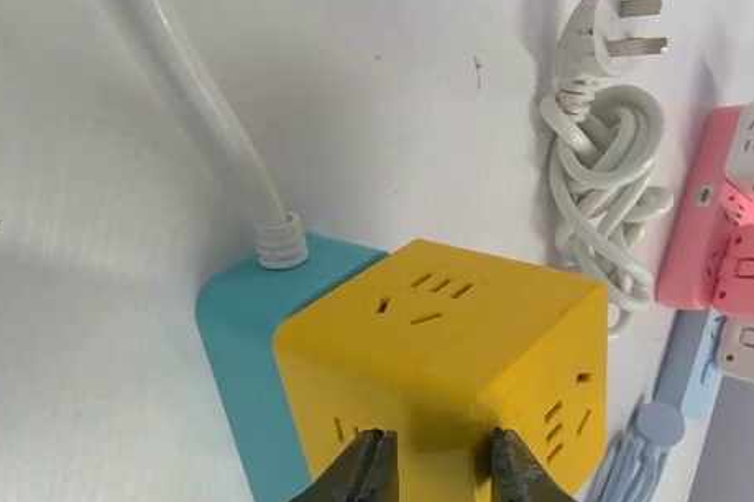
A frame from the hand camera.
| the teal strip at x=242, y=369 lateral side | left |
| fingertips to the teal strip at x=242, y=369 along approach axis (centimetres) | 4.2 |
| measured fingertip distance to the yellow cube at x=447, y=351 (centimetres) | 2.3 |
